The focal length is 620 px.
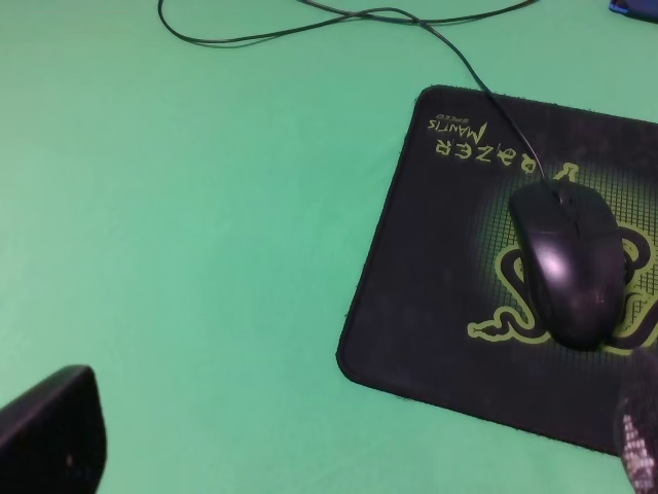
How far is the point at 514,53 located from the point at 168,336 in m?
0.35

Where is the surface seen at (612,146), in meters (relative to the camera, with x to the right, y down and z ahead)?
(0.198, -0.074, 0.449)

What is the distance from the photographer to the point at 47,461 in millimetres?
95

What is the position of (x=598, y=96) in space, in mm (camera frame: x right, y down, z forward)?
(201, -117, 478)

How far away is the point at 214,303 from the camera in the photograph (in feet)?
1.29

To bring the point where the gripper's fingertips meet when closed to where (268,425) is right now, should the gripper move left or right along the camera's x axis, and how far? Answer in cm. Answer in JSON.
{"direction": "left", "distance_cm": 4.0}

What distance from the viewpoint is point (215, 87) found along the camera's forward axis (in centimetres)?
49.5

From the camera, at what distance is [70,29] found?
1.755ft

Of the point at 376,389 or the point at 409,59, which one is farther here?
the point at 409,59

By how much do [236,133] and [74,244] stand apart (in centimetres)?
14.0

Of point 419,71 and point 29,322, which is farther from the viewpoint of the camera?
point 419,71

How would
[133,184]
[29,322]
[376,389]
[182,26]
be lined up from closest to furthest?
[376,389]
[29,322]
[133,184]
[182,26]

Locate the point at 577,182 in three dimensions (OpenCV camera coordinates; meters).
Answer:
(0.167, -0.047, 0.432)

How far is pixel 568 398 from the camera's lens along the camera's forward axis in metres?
0.35

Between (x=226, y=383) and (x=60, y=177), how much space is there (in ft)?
0.67

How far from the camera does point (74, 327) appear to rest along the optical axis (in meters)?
0.39

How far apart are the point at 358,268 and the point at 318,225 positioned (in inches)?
1.68

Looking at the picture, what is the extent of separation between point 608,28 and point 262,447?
431mm

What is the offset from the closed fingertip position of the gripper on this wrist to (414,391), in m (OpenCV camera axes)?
(0.043, 0.051, 0.234)

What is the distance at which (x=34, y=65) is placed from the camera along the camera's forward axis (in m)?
0.51

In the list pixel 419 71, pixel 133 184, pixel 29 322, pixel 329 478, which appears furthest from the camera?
pixel 419 71

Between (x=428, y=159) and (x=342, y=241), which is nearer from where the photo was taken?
(x=342, y=241)

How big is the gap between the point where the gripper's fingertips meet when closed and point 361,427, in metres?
0.24

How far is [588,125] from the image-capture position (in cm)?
46.1

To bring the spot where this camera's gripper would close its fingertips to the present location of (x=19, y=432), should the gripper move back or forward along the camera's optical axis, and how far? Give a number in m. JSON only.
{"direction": "back", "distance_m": 0.035}

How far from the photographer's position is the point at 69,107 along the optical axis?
48.7cm

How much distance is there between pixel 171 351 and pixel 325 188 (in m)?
0.15
